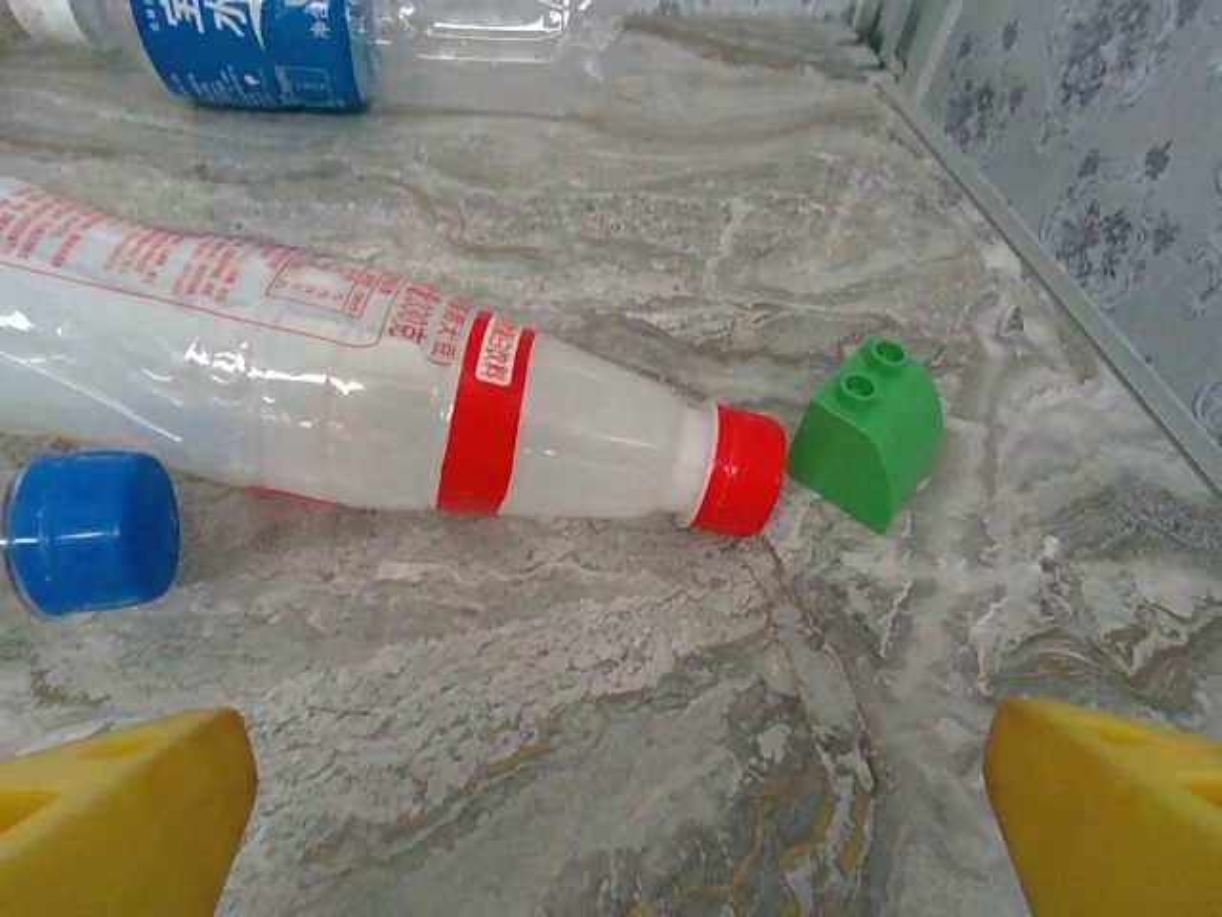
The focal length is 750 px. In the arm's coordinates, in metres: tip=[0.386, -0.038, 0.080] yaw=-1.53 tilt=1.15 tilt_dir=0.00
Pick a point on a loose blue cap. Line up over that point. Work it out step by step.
Loose blue cap: at (86, 532)
Where the gripper would land: (596, 859)
Offset right in the image ≈ -0.091 m
Offset up in the image ≈ 0.043 m
Image right, in the arm's axes = (cos(yaw), sin(yaw)) = (cos(-1.53), sin(-1.53)) = (0.041, -0.999)
Image up, in the arm's axes = (-sin(yaw), cos(yaw)) = (0.999, 0.041)
Move = offset right × image right + offset up × image up = -0.091 × (0.041, -0.999) + 0.043 × (0.999, 0.041) = (0.039, 0.093) m
New position = tip + move = (0.386, -0.038) + (0.039, 0.093) = (0.425, 0.055) m
Length of the move = √(0.039² + 0.093²) = 0.101 m
Already lined up (within 0.02 m)? 0.101 ≥ 0.02, so no
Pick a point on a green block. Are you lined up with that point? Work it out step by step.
Green block: at (869, 434)
Where the gripper would land: (596, 859)
Offset right in the image ≈ 0.062 m
Offset up in the image ≈ 0.084 m
Image right, in the arm's axes = (cos(yaw), sin(yaw)) = (cos(-1.53), sin(-1.53)) = (0.041, -0.999)
Image up, in the arm's axes = (-sin(yaw), cos(yaw)) = (0.999, 0.041)
Move = offset right × image right + offset up × image up = 0.062 × (0.041, -0.999) + 0.084 × (0.999, 0.041) = (0.086, -0.058) m
New position = tip + move = (0.386, -0.038) + (0.086, -0.058) = (0.472, -0.096) m
Length of the move = √(0.086² + (-0.058)²) = 0.104 m
Lined up (within 0.02 m)? 0.104 ≥ 0.02, so no
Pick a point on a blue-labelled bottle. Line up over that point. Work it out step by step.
Blue-labelled bottle: at (287, 39)
Where the gripper would land: (596, 859)
Offset right in the image ≈ -0.108 m
Offset up in the image ≈ 0.241 m
Image right, in the arm's axes = (cos(yaw), sin(yaw)) = (cos(-1.53), sin(-1.53)) = (0.041, -0.999)
Image up, in the arm's axes = (-sin(yaw), cos(yaw)) = (0.999, 0.041)
Move = offset right × image right + offset up × image up = -0.108 × (0.041, -0.999) + 0.241 × (0.999, 0.041) = (0.236, 0.118) m
New position = tip + move = (0.386, -0.038) + (0.236, 0.118) = (0.622, 0.080) m
Length of the move = √(0.236² + 0.118²) = 0.264 m
Already lined up (within 0.02 m)? 0.264 ≥ 0.02, so no
